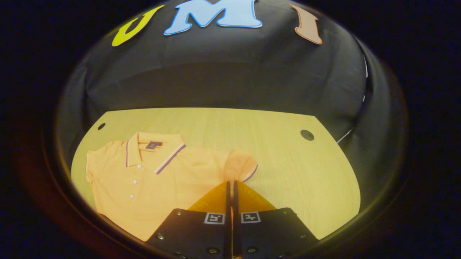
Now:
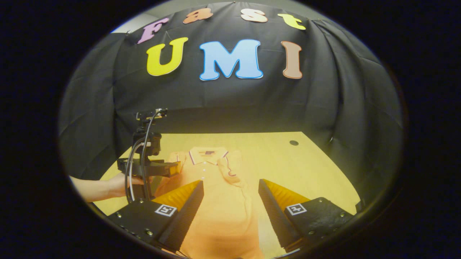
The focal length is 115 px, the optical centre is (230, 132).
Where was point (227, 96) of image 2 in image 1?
[200, 50]
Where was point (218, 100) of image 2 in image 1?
[185, 58]
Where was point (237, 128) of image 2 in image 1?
[214, 101]
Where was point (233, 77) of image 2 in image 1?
[213, 26]
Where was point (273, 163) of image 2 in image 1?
[267, 182]
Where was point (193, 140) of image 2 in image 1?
[146, 121]
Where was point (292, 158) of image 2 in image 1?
[304, 168]
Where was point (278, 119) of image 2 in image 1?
[284, 92]
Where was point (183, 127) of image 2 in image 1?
[141, 101]
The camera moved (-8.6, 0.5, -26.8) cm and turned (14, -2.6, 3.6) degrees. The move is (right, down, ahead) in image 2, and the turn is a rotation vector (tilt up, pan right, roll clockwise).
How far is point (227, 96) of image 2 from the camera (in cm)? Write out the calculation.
Match in image 1: (200, 50)
Lens distortion: too large to triangulate
Depth by eye ≈ 61.5 cm
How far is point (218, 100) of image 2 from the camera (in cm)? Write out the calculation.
Match in image 1: (185, 58)
Lens distortion: too large to triangulate
Depth by eye ≈ 62.5 cm
